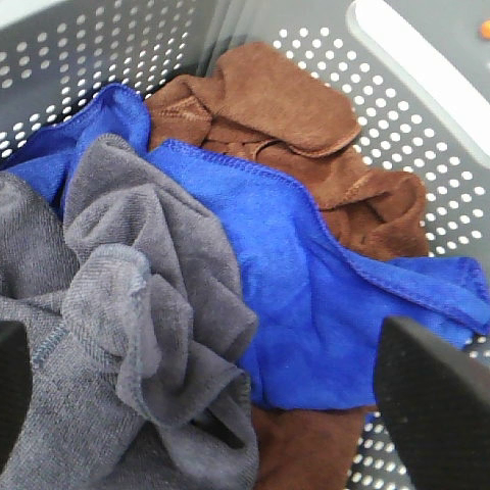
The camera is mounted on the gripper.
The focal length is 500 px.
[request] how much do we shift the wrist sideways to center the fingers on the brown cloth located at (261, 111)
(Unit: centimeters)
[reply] About 4.0 centimeters to the right, I think.
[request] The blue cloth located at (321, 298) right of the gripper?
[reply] yes
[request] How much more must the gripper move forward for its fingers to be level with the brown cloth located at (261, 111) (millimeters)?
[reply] Estimated 210 millimeters.
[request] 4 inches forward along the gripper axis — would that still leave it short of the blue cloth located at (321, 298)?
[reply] yes
